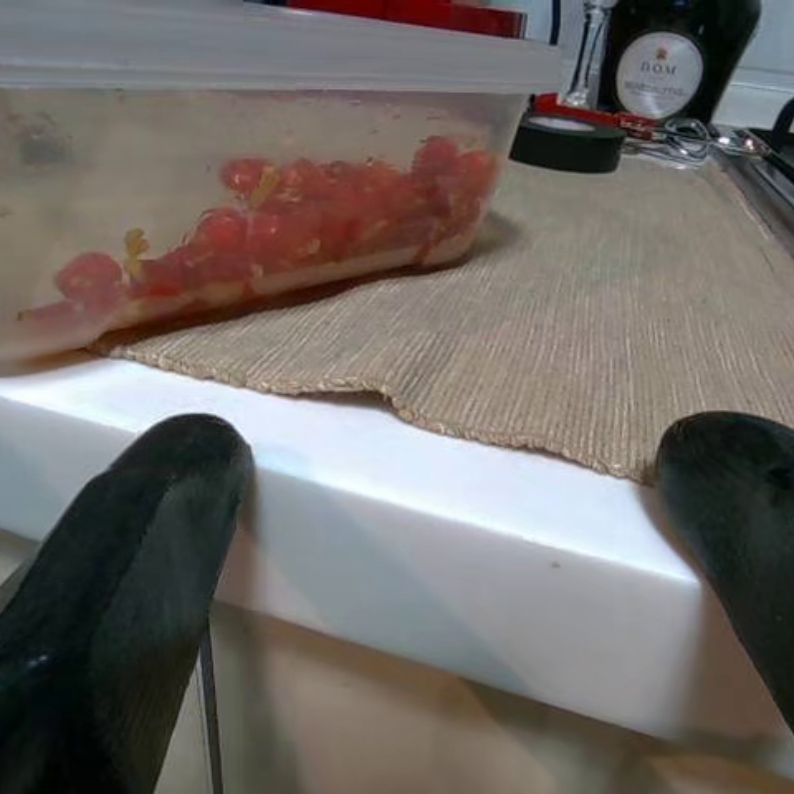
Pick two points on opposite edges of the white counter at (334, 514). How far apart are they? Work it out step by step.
Real span ≈ 4.0 cm
Edges: (301, 623), (368, 408)
Span in pixels = √((368 − 301)² + (623 − 408)²) = 225 px
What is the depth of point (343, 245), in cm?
16.4
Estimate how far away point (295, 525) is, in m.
0.111
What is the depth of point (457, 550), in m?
0.104
